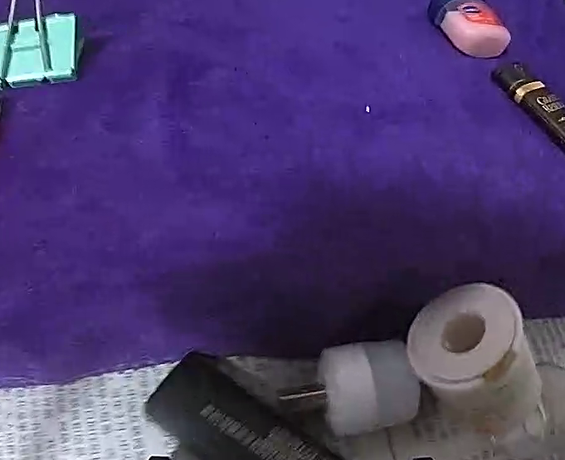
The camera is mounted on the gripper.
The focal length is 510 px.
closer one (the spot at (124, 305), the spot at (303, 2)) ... spot at (124, 305)
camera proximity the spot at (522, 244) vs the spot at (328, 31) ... spot at (522, 244)
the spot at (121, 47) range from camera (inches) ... 7.8
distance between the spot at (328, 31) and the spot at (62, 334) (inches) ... 7.0
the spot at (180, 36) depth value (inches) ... 8.1
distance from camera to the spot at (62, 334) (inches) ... 4.1
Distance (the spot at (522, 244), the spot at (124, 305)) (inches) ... 5.4
